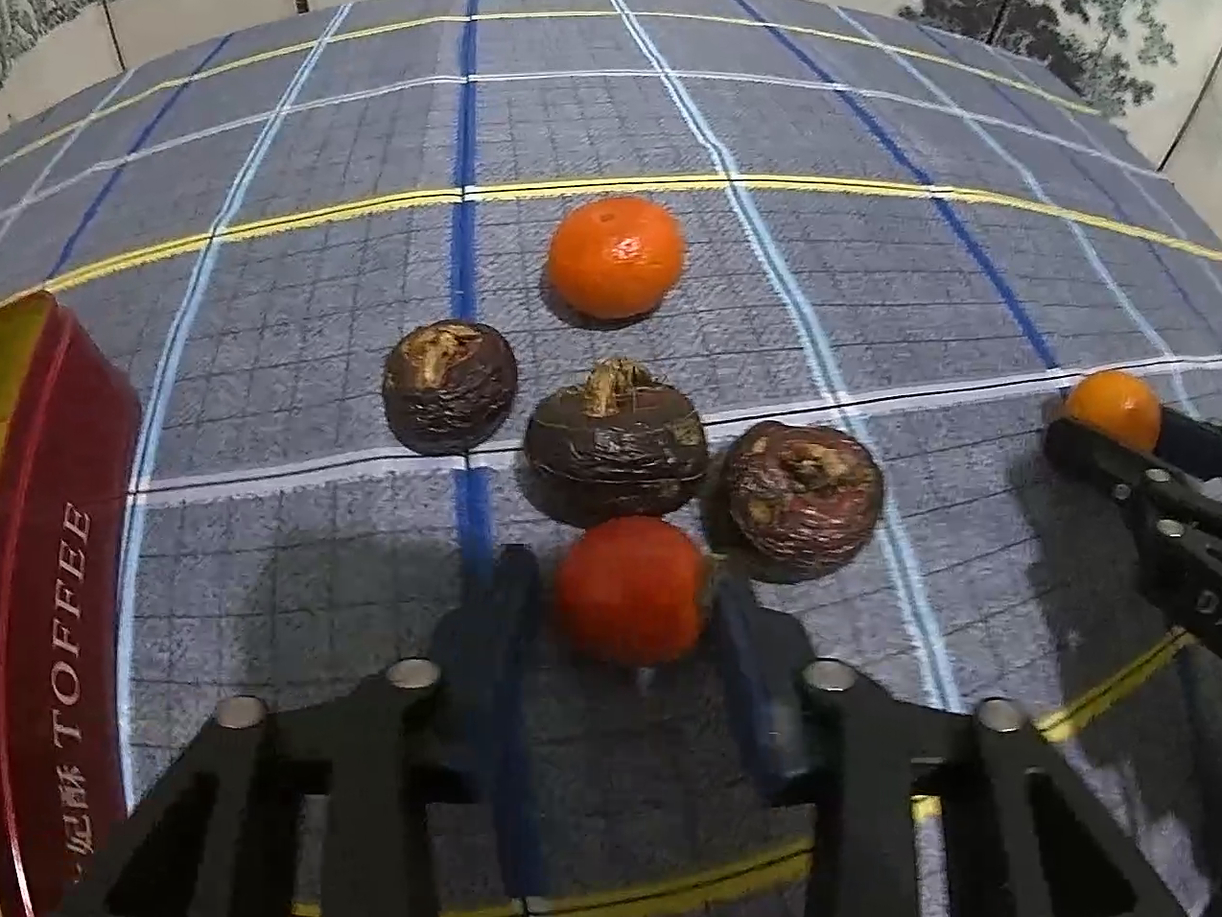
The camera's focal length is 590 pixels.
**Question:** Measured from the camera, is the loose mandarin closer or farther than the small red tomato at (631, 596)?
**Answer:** farther

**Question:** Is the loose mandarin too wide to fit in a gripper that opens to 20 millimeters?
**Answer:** yes

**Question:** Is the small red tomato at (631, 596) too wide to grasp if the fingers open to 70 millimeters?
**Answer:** no

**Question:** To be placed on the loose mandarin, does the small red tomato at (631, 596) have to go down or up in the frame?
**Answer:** up

